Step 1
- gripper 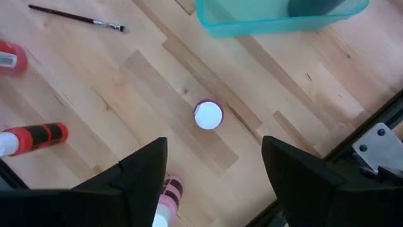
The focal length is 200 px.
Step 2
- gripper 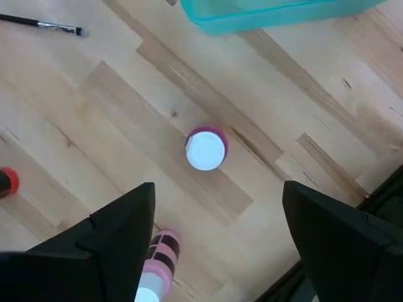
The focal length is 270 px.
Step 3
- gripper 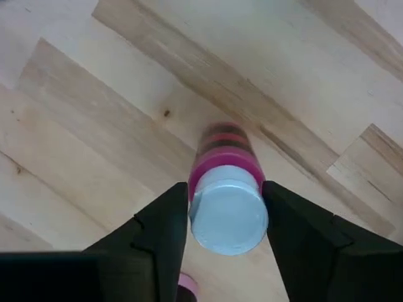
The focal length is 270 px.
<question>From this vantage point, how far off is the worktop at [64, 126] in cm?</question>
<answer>19.1 centimetres from the camera.</answer>
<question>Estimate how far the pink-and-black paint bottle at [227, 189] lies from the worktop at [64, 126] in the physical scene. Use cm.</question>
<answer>Around 14.9 centimetres.</answer>
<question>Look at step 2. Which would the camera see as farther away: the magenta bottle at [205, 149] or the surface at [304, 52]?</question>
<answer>That would be the surface at [304, 52].</answer>
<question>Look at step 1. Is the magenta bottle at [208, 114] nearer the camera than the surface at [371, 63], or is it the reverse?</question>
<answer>Going with the magenta bottle at [208, 114].</answer>
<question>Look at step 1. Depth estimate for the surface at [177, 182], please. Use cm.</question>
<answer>Maybe 29.2 centimetres.</answer>
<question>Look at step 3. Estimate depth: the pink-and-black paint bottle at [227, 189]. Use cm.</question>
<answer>Depth: 9.0 centimetres.</answer>
